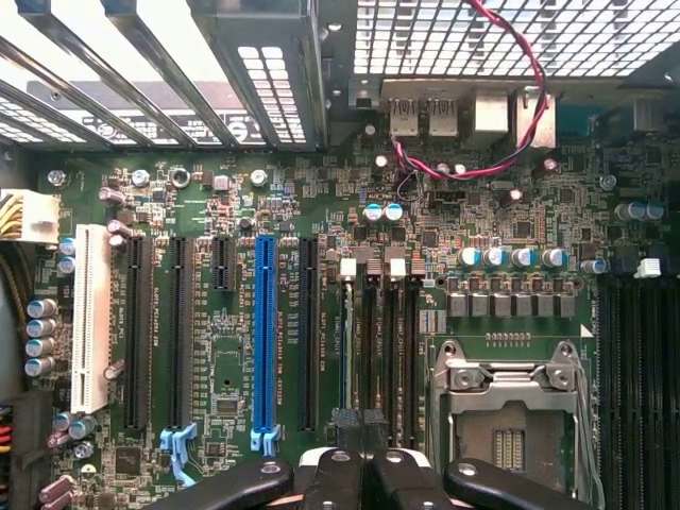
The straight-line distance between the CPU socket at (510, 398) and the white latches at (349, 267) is 9.7 centimeters.
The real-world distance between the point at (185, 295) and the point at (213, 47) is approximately 12.2 centimeters.
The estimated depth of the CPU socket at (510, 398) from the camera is 19.3 centimeters.
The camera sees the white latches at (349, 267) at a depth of 18.4 centimeters.
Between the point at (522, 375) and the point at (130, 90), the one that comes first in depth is the point at (130, 90).
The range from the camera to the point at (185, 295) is 19.9 centimeters.
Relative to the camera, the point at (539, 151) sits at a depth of 18.3 centimeters.
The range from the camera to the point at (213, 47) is 11.0 centimeters.
